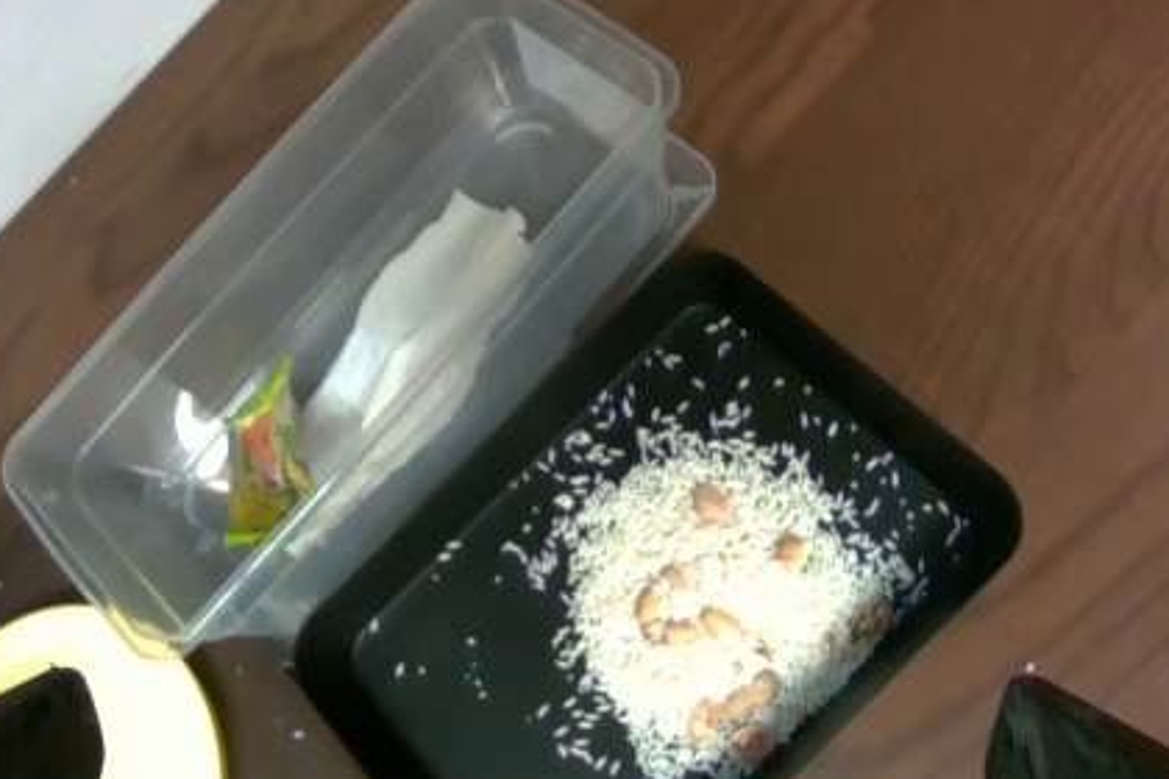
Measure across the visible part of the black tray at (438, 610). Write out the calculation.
Actual size ~ 19.6 cm
Edges: (488, 446), (803, 761)
Size in pixels = sqrt((803 - 488)**2 + (761 - 446)**2) = 445 px
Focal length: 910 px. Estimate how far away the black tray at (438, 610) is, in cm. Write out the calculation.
Depth = focal length * actual size / size in pixels = 910 * 19.6 / 445 = 40.1 cm
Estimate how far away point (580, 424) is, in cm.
43.6
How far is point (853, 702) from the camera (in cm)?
37.1
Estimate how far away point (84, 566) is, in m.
0.370
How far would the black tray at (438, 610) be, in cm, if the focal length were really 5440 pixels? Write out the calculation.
Depth = focal length * actual size / size in pixels = 5440 * 19.6 / 445 = 239.6 cm
